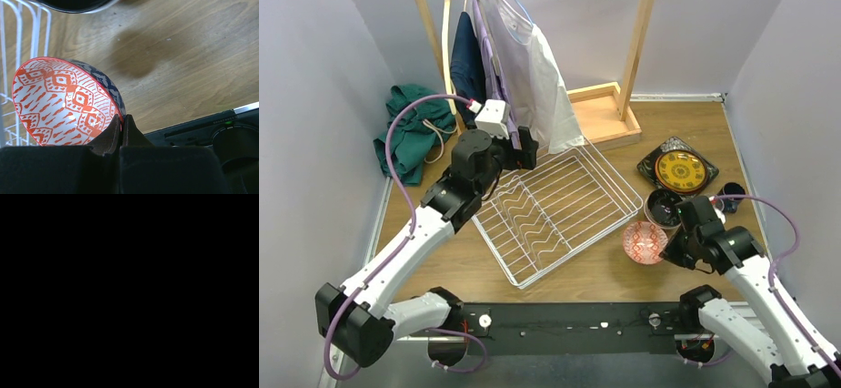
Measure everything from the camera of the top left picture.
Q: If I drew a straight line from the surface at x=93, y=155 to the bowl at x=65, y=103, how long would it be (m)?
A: Close to 0.15 m.
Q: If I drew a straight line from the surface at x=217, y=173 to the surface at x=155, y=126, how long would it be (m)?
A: Close to 0.24 m.
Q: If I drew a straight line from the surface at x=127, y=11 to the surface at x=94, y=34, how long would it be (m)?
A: Close to 0.06 m.
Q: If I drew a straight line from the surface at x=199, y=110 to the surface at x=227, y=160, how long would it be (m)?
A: Close to 0.07 m.
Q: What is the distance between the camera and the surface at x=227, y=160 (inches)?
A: 7 in, roughly.
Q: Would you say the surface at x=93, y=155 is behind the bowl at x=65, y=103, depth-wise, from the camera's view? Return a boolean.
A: false
